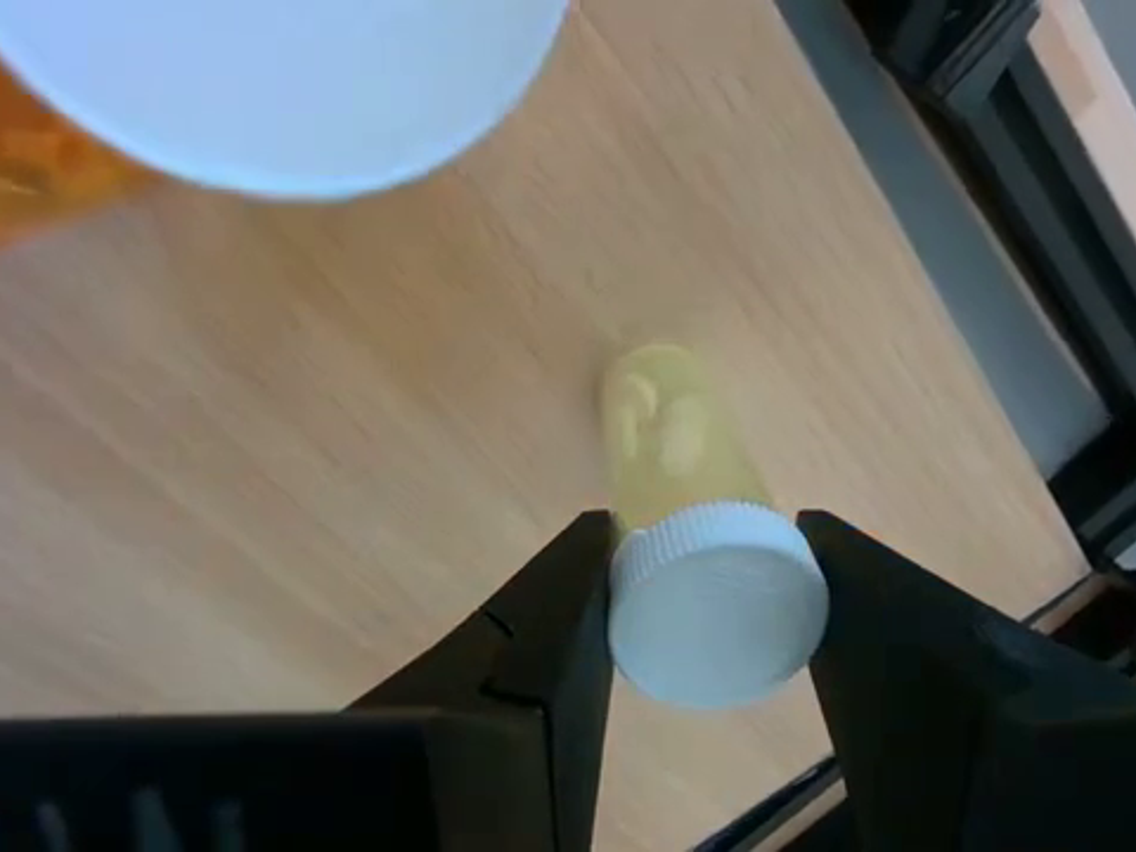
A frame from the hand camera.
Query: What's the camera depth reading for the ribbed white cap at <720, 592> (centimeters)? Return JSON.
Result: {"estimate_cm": 8.7}
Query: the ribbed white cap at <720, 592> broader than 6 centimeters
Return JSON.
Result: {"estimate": false}
